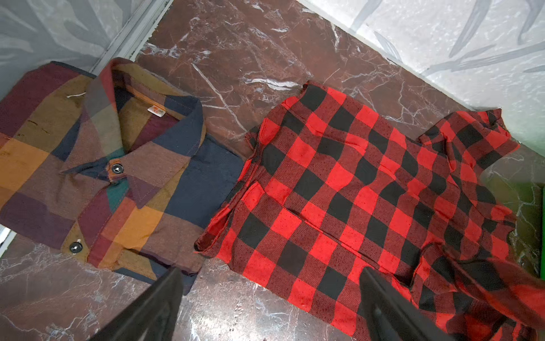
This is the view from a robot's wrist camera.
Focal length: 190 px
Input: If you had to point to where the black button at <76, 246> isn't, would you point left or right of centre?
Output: right
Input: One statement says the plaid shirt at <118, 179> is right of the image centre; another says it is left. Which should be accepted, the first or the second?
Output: the second
